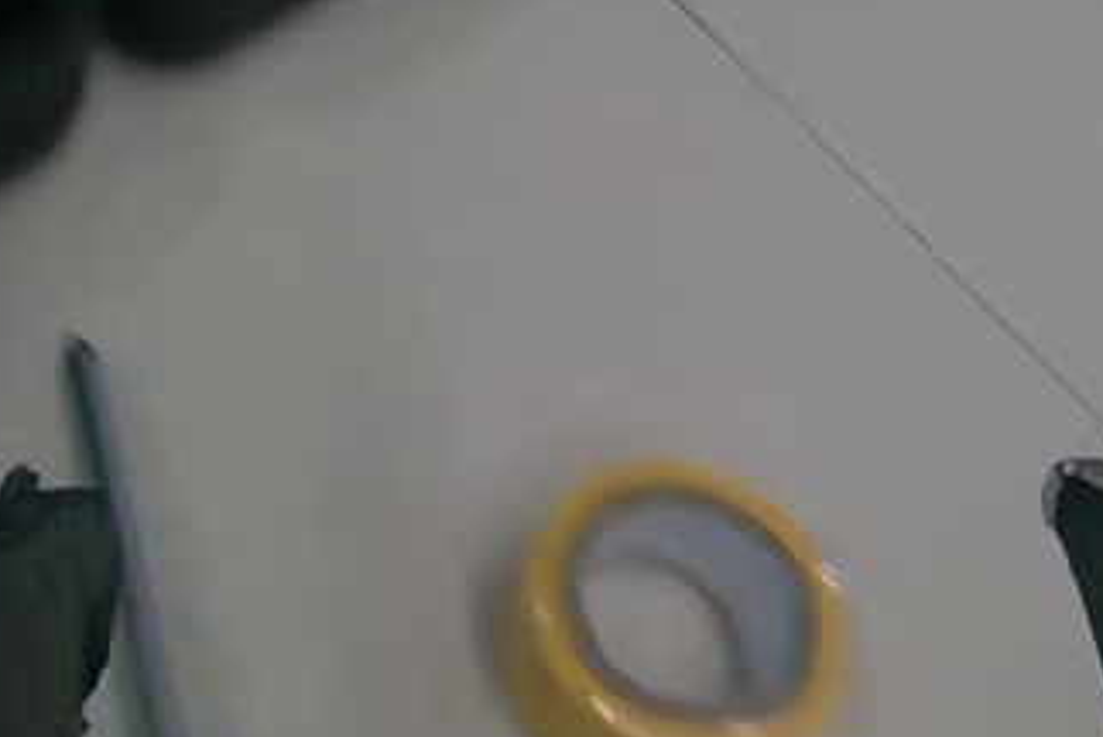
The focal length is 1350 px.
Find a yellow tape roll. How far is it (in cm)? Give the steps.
Pixel: (679, 519)
Opposite edges: (521, 609), (843, 660)
Span in pixels = √((843 - 521)² + (660 - 609)²) = 326 px
Real span ≈ 4.6 cm
Distance = focal length × real span / span in pixels = 1350 × 4.6 / 326 = 19.0 cm
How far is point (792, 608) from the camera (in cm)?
19.2
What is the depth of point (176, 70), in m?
0.240
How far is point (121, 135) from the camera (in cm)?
22.8
